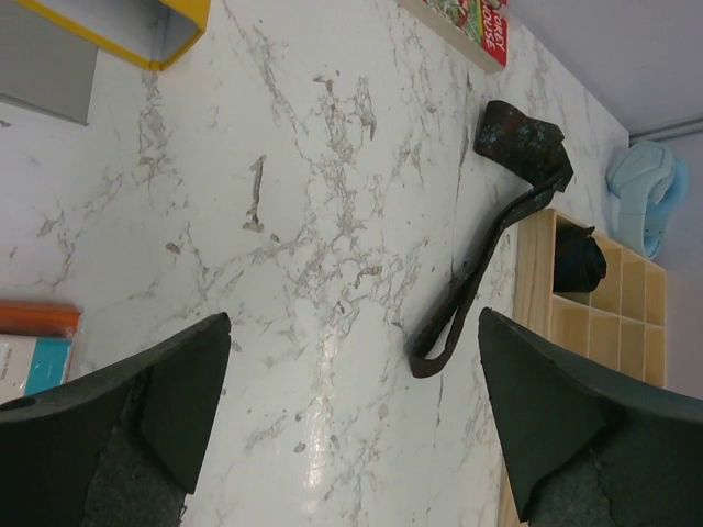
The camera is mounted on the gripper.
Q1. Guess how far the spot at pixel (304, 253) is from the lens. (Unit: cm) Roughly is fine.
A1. About 36 centimeters

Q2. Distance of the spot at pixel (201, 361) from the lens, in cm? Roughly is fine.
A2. About 12 centimeters

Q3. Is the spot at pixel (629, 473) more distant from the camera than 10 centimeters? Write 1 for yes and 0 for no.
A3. 0

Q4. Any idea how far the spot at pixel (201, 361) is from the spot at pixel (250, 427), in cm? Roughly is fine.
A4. About 23 centimeters

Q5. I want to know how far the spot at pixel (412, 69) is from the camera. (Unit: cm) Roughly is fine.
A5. About 46 centimeters

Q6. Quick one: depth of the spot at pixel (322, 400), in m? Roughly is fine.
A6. About 0.37 meters

